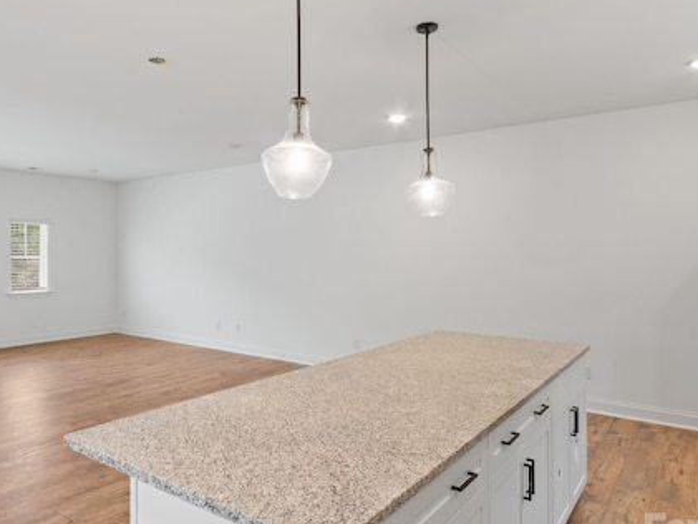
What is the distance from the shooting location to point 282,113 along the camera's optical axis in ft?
14.5

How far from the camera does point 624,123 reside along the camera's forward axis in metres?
4.68

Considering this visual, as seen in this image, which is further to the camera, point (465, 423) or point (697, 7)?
point (697, 7)

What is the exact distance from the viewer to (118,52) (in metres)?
2.98

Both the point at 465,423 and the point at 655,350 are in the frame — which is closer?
the point at 465,423

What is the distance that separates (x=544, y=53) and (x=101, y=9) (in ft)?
8.50

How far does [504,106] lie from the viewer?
4.48 meters

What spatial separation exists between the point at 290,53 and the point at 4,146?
166 inches

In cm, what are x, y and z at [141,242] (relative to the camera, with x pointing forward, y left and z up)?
(820, 347, 32)

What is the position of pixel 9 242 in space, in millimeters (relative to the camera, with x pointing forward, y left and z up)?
(7063, 5049, 283)

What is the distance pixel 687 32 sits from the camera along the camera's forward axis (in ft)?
10.1

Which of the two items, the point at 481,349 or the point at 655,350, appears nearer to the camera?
the point at 481,349

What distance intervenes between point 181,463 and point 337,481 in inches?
16.1

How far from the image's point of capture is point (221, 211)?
7.25m

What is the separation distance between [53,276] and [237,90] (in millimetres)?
5709

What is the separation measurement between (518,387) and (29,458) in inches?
124

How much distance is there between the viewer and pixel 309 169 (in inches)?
80.2

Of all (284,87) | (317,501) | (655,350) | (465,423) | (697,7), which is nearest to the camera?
(317,501)

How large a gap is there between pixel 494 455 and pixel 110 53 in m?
3.00

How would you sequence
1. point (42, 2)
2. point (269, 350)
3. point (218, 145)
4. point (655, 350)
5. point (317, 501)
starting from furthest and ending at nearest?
point (269, 350) → point (218, 145) → point (655, 350) → point (42, 2) → point (317, 501)

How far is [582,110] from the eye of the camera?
4.64 m

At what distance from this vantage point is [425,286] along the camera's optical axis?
5645mm

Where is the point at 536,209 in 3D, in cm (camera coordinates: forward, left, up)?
(506, -172, 49)
